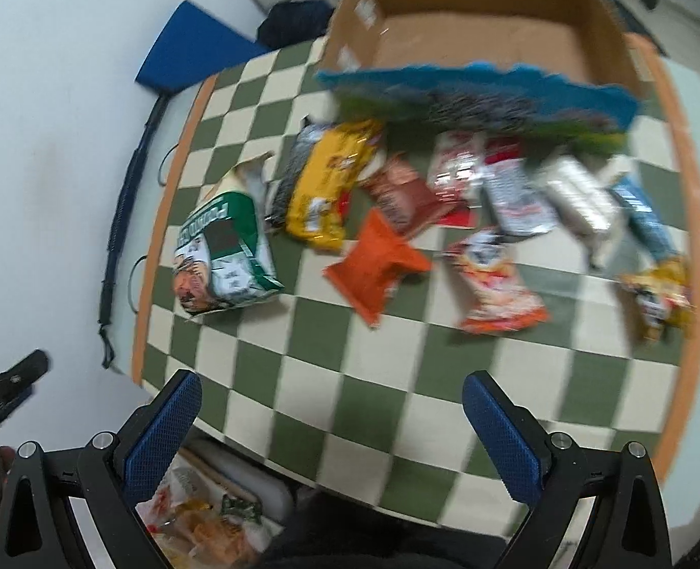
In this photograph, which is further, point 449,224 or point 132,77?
point 132,77

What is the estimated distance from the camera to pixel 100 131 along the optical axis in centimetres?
47.4

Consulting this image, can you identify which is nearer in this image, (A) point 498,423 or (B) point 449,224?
(A) point 498,423

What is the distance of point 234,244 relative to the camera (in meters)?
0.308

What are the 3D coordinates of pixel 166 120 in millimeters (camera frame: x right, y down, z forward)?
(-432, -393, 581)

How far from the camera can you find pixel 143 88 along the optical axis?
20.93 inches

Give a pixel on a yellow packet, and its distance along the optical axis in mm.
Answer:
(329, 186), 323 mm

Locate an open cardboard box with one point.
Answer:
(477, 13)

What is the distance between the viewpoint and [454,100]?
0.257 m

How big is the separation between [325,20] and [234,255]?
3.111ft

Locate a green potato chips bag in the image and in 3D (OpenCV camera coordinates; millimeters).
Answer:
(222, 252), at (-136, -34, 315)

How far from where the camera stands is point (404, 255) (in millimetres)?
288

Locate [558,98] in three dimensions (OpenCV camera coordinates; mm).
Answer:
(186, -161, 195)

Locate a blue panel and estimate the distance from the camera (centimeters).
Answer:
(201, 43), 58.0 centimeters

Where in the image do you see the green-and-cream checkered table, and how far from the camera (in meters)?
[385, 385], 0.314 meters

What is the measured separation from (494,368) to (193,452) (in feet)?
3.178

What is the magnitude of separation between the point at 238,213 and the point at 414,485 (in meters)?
0.350

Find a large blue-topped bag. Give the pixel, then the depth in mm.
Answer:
[482, 94], 233 mm

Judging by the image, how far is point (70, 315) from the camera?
1.609 ft

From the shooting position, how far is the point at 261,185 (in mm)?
368

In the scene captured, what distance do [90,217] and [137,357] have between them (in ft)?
1.093

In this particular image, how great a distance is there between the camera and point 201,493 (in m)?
0.730
